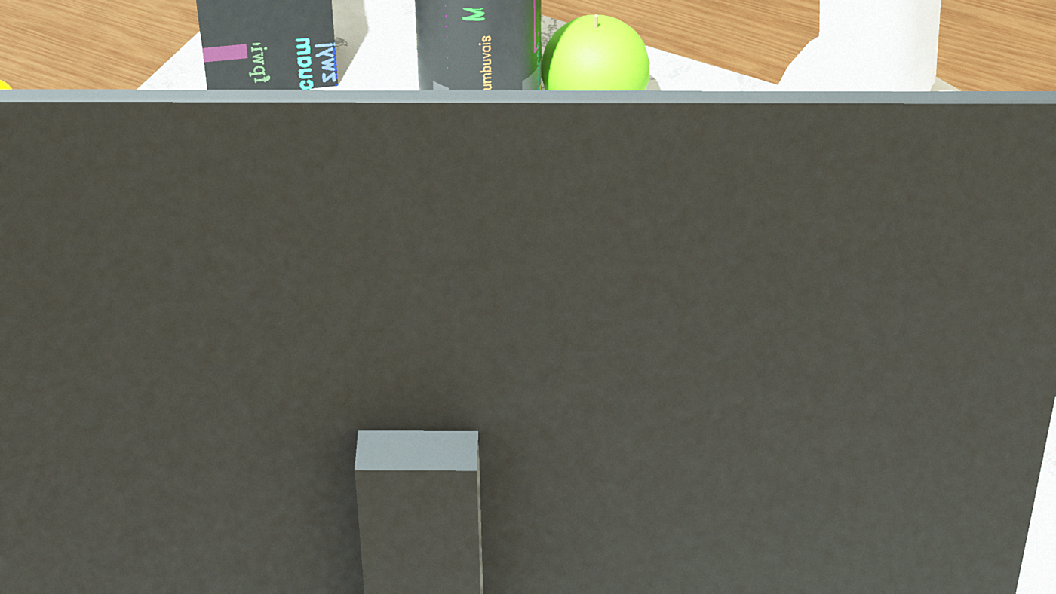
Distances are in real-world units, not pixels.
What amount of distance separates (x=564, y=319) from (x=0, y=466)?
27.9cm

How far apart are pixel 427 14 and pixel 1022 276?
2.246 feet

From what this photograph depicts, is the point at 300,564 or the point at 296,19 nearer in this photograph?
the point at 300,564

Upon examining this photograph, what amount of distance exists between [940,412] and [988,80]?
207.1 cm

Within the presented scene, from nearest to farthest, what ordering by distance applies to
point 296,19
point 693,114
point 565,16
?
point 693,114
point 296,19
point 565,16

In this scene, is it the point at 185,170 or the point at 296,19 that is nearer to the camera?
the point at 185,170

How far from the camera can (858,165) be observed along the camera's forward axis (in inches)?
38.18

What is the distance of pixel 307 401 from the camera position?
3.493 ft

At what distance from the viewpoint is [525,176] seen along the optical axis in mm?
976

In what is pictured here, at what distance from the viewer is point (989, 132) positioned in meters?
0.96

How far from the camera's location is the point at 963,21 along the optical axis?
10.384 ft

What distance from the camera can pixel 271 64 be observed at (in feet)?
5.62

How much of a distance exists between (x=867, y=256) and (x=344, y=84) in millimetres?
800

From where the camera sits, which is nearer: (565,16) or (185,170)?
(185,170)

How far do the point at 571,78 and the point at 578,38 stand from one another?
2.9cm

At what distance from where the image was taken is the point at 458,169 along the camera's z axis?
3.195ft

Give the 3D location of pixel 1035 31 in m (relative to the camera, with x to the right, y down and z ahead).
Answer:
(0.680, -0.356, 3.147)

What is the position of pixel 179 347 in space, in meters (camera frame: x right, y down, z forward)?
(-0.155, 0.023, 1.043)

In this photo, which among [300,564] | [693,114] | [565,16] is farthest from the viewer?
[565,16]

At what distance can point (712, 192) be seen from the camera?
980mm

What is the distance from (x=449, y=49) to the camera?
1.61 meters

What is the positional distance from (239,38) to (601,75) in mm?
265

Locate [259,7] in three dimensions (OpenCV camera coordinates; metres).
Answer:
(-0.192, -0.207, 1.680)
